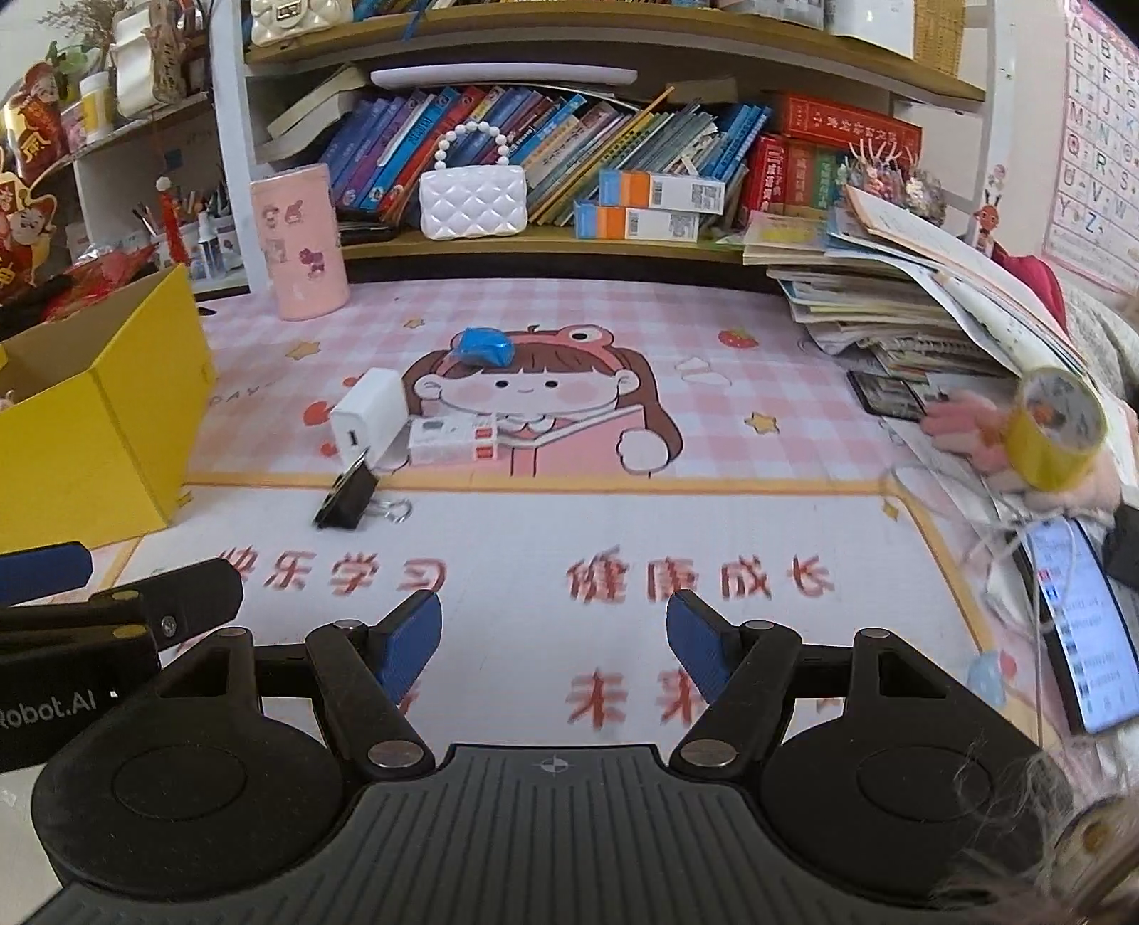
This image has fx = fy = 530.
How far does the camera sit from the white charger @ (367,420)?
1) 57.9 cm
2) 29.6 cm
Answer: 2) 29.6 cm
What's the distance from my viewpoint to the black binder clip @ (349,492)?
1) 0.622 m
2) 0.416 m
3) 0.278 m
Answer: 3) 0.278 m
